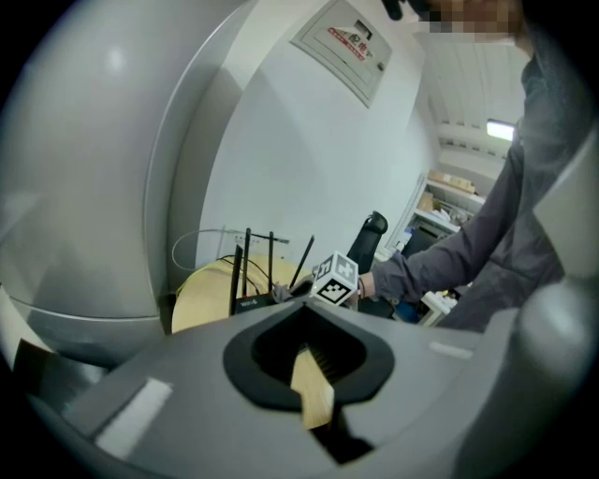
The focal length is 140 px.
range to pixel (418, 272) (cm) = 24.1
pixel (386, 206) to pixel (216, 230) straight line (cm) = 147.6
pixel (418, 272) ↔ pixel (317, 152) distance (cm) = 56.2
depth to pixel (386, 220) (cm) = 121.1
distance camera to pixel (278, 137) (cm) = 45.3
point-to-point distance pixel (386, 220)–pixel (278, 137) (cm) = 118.4
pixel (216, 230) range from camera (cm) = 51.6
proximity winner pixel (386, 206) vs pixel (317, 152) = pixel (317, 152)
